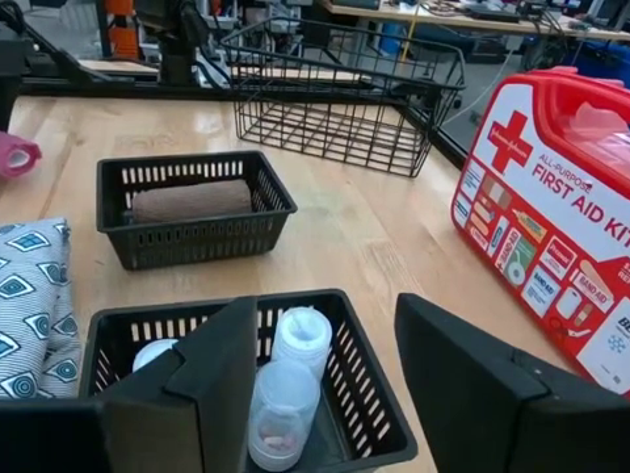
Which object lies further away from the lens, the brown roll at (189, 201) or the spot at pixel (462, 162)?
The spot at pixel (462, 162).
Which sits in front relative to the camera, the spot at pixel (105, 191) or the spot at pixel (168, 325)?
The spot at pixel (168, 325) is in front.
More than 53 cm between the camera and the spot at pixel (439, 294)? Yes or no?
no
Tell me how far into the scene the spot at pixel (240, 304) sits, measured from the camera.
9.7 cm or so.
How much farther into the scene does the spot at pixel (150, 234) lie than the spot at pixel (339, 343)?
Roughly 5.0 cm farther from the camera.
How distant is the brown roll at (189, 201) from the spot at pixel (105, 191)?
Just about 7.1 cm.
